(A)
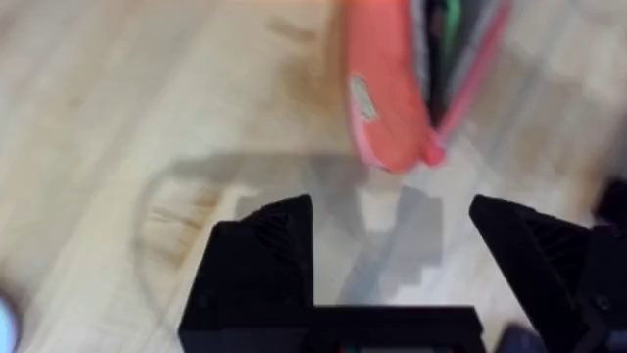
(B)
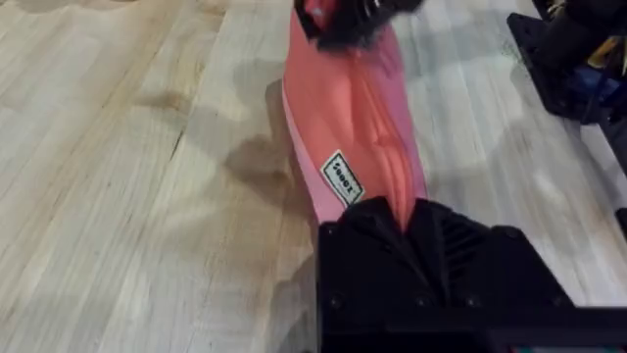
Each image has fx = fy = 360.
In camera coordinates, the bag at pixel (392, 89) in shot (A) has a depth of 26 centimeters.
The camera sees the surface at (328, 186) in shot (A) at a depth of 32 centimeters.
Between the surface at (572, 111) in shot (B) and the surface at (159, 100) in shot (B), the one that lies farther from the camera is the surface at (572, 111) in shot (B).
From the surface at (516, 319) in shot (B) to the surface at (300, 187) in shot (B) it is 21 centimeters.
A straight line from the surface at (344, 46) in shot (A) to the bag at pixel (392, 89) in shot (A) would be 9 centimeters long.
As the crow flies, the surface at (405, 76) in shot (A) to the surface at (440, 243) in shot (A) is 16 centimeters.
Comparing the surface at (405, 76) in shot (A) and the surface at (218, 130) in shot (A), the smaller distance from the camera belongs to the surface at (405, 76) in shot (A).
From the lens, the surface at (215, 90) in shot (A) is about 31 centimeters away.
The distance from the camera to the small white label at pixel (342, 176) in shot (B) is 20 centimeters.
